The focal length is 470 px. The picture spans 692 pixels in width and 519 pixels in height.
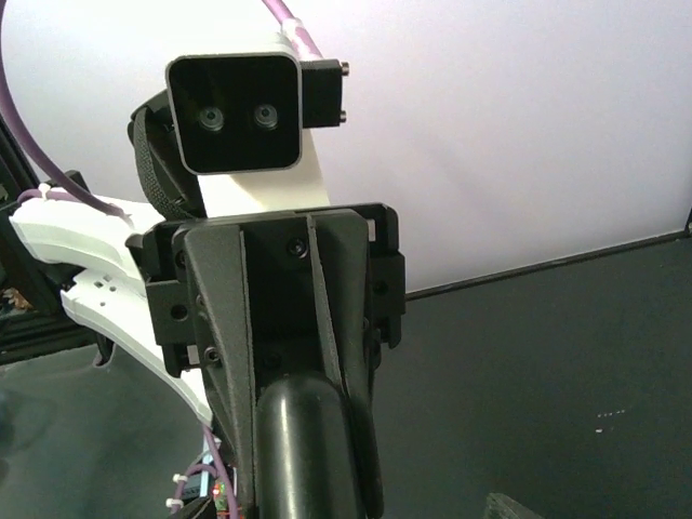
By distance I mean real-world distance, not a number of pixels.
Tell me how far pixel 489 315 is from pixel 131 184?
525 mm

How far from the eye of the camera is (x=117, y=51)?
532 mm

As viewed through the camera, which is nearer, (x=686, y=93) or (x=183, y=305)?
(x=183, y=305)

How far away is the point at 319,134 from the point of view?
2.072 feet

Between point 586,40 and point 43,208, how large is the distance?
26.55 inches

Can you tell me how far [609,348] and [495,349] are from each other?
0.454 ft

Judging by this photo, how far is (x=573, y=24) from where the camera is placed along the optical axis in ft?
2.003

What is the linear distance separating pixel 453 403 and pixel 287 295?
1.514ft

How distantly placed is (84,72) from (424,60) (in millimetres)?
412

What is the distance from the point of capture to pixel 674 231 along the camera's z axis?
0.838 meters

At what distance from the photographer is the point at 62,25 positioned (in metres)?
0.508

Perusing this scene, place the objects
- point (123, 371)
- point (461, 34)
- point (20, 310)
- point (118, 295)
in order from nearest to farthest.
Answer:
point (118, 295) → point (461, 34) → point (123, 371) → point (20, 310)

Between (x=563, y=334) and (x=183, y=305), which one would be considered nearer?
(x=183, y=305)

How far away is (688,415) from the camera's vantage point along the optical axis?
503 millimetres

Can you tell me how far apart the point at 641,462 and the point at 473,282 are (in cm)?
33.5

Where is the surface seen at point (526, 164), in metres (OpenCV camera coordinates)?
(0.274, -0.144, 0.715)

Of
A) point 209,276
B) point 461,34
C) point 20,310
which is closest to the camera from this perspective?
point 209,276

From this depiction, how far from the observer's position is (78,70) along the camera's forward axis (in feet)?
1.757

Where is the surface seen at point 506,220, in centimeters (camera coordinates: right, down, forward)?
(26.1, -6.4, 76.6)

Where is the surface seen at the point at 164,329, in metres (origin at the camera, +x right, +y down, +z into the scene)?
(-0.070, 0.027, 0.179)

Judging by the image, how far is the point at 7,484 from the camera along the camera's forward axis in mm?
542

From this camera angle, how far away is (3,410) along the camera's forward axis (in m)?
0.642
